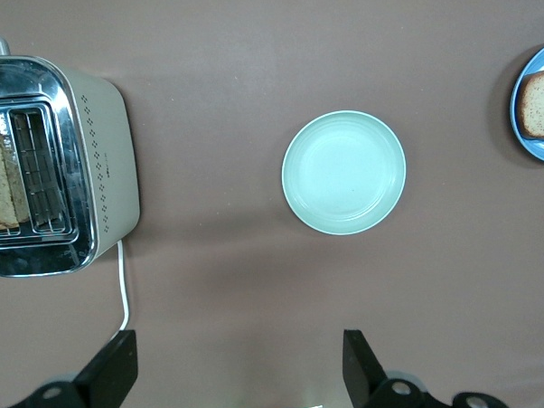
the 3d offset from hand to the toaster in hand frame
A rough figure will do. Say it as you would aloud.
left nineteen centimetres, up nine centimetres and forward thirty centimetres
